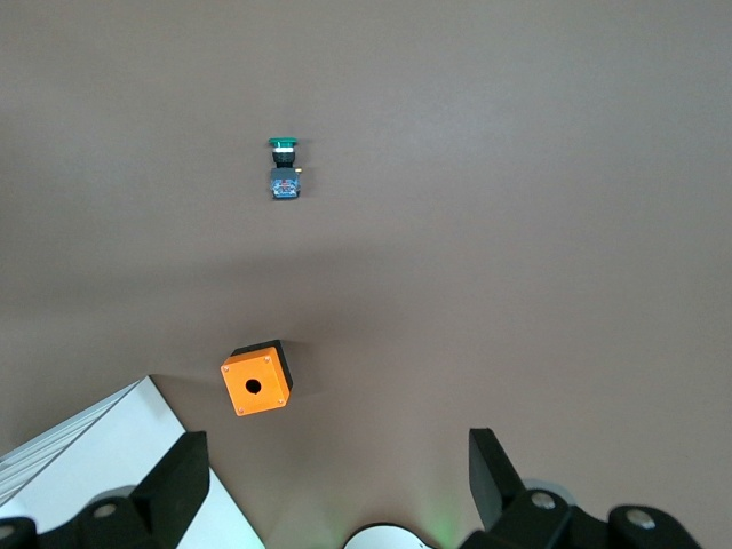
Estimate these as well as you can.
Input: What's the camera's distance to the spot at [494, 361]? Report lengths in cm. Just the number.
Output: 66.1
Input: Depth reading at the spot at [548, 137]? Report lengths in cm. Just the number.
Output: 59.1
Input: The spot at [203, 263] is how far from the camera? Report lengths in cm. Just the number.
Output: 63.5
Input: How far from the camera would you say the spot at [635, 523] is? Report lengths in cm. Just the number.
Output: 9.4
Input: Depth of the spot at [583, 121] from the viewer? Report lengths in cm. Just the number.
Output: 58.5
Input: Can you tell how far the spot at [524, 112] is from the camera? Report lengths in cm. Just the number.
Output: 58.4
Input: At what distance from the camera does the spot at [618, 63] appear? Report lengths in cm. Just the number.
Output: 56.9
